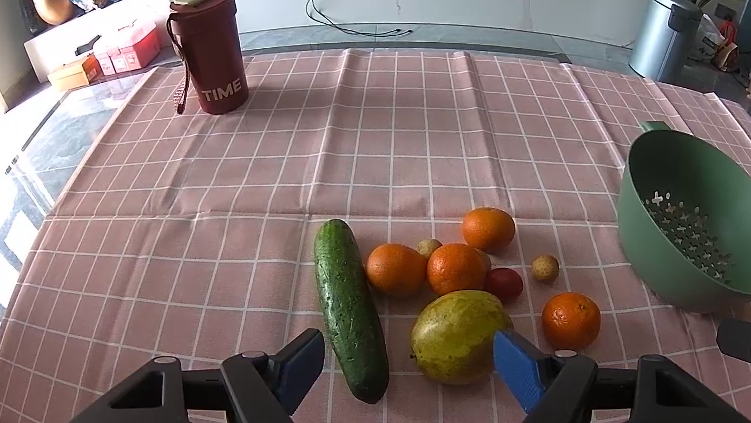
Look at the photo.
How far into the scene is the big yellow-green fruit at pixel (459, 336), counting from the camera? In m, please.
0.238 meters

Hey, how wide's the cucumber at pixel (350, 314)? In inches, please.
1.5 inches

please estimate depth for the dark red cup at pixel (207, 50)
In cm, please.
39.5 centimeters

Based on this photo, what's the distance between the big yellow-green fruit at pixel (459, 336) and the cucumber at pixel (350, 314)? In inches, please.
3.0 inches

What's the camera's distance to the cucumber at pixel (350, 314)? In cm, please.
26.8 centimeters

